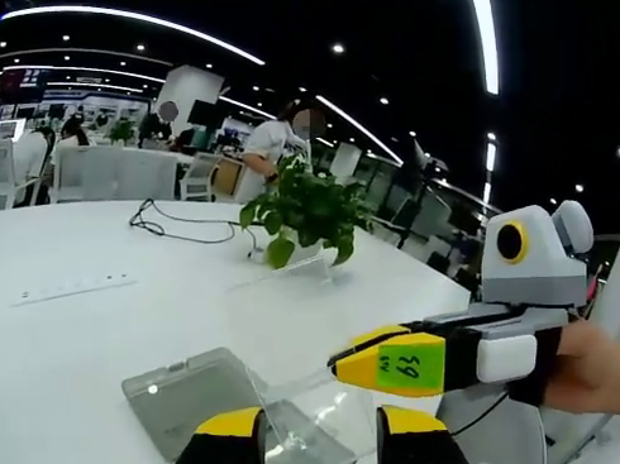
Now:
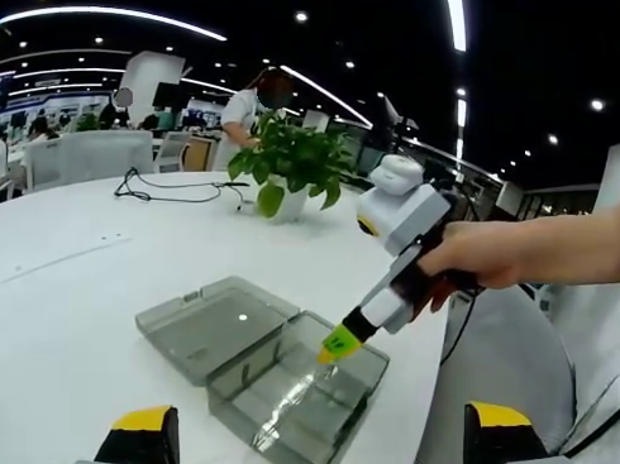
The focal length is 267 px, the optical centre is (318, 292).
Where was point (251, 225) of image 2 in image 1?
[257, 277]
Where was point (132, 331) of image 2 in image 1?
[117, 393]
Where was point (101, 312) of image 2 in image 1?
[95, 364]
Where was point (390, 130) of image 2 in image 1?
[418, 171]
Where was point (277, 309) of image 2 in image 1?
[258, 392]
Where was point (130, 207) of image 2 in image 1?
[142, 241]
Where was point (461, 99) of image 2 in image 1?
[491, 143]
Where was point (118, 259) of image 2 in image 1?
[118, 305]
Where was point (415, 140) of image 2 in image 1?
[444, 182]
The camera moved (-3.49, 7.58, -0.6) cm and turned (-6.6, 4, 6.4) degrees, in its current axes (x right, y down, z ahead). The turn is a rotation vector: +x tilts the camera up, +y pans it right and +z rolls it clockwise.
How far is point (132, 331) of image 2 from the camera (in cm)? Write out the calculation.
Same point in image 1: (117, 393)
Lens distortion: too large to triangulate
Depth by eye: about 25.2 cm
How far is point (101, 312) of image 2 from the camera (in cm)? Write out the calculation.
Same point in image 1: (95, 364)
Lens distortion: too large to triangulate
Depth by eye: about 25.2 cm
